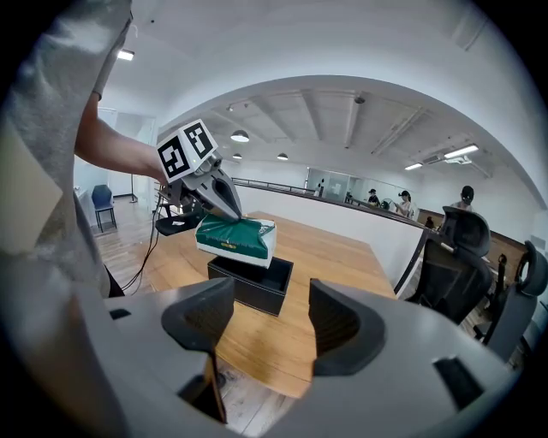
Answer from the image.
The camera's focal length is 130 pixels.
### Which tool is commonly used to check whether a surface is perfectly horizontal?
A spirit level

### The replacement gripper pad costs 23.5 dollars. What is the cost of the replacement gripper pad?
23.5 dollars

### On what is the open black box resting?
On the wooden table

### how far between the spot at pixel (246,149) and the green tissue pack at pixel (232,237)
Roughly is fine.
approximately 7.7 metres

### What distance separates the open black box at pixel (249,283) from the camera? Roughly is fine.
approximately 0.3 metres

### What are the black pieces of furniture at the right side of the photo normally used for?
Sitting

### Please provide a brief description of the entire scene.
A hand-held gripper bearing black-and-white markers holds a green and white package above an open black box on a wooden table. A person stands at the left, and the jaws of another gripper appear in the foreground. Office chairs and several people are visible in the background of a white-walled room.

